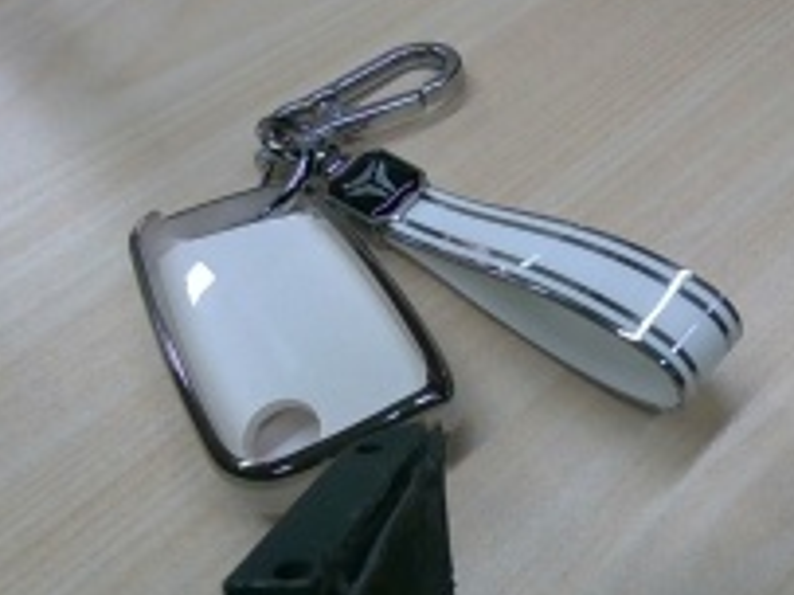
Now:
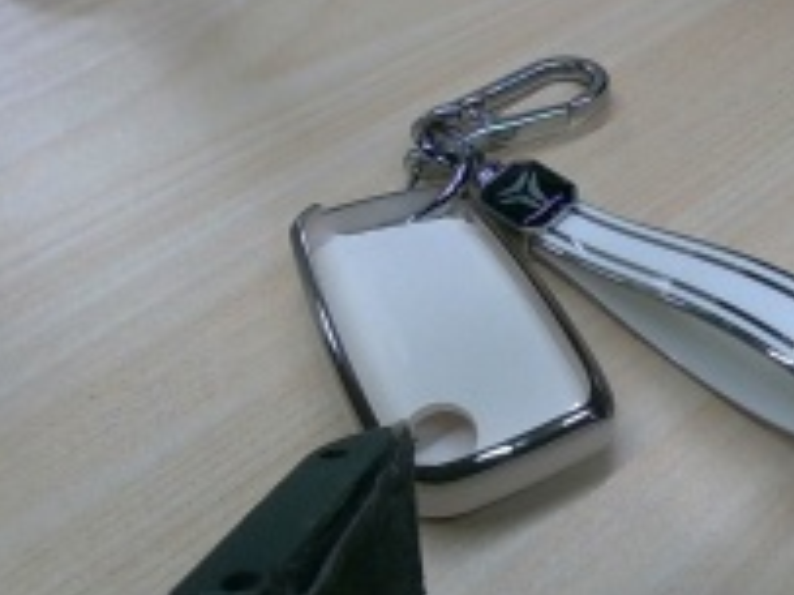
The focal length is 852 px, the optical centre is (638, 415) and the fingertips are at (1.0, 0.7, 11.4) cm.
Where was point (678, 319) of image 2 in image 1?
[529, 299]
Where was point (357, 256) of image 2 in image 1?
[202, 260]
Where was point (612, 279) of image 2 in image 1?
[463, 264]
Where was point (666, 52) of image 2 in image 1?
[526, 30]
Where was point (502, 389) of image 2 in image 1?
[346, 382]
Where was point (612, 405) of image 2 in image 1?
[454, 388]
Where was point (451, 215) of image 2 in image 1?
[299, 210]
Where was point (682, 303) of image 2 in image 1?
[531, 285]
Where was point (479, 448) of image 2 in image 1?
[319, 440]
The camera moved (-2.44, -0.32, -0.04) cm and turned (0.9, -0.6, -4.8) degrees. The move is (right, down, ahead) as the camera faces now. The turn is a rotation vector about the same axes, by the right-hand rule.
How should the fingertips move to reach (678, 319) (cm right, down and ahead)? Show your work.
Match in image 1: (529, 299)
Lens distortion: small
With the camera's turn undone = (529, 299) rotated by (-0.9, 0.6, 4.8) degrees = (548, 304)
Disparity in x = 548 − 678 = -130 px
Pixels from centre = 548 − 638 = -90 px
Depth = (focal length × move right − pixels from centre × move ahead) ÷ disparity = (852 × (-2.44) − (-90) × (-0.04)) ÷ (-130) = (-2078.88 − 3.6) ÷ (-130) = -2082.48 ÷ (-130) = 16.0 cm
Right of the camera = (x − centre x) × depth ÷ focal length = (678 − 638) × 16.0 ÷ 852 = 0.8 cm
Down from the camera = (y − centre y) × depth ÷ focal length = (319 − 415) × 16.0 ÷ 852 = -1.8 cm
Offset = (right, down, depth) − fingertips = (0.8, -1.8, 16.0) − (1.0, 0.7, 11.4) = (-0.2, -2.5, 4.6) cm
Is that point where the fingertips would close? no
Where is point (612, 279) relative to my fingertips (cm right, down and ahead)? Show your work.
Match in image 1: (463, 264)
Lens distortion: small
With the camera's turn undone = (463, 264) rotated by (-0.9, 0.6, 4.8) degrees = (485, 264)
Disparity in x = 485 − 612 = -127 px
Pixels from centre = 485 − 638 = -153 px
Depth = (focal length × move right − pixels from centre × move ahead) ÷ disparity = (852 × (-2.44) − (-153) × (-0.04)) ÷ (-127) = (-2078.88 − 6.12) ÷ (-127) = -2085 ÷ (-127) = 16.4 cm
Right of the camera = (x − centre x) × depth ÷ focal length = (612 − 638) × 16.4 ÷ 852 = -0.5 cm
Down from the camera = (y − centre y) × depth ÷ focal length = (279 − 415) × 16.4 ÷ 852 = -2.6 cm
Offset = (right, down, depth) − fingertips = (-0.5, -2.6, 16.4) − (1.0, 0.7, 11.4) = (-1.5, -3.3, 5.0) cm
Is that point where the fingertips would close? no
